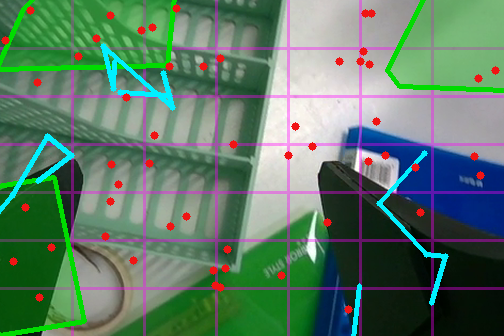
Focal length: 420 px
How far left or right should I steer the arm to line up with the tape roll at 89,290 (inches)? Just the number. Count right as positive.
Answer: -4.2
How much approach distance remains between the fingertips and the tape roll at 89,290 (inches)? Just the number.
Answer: 1.5
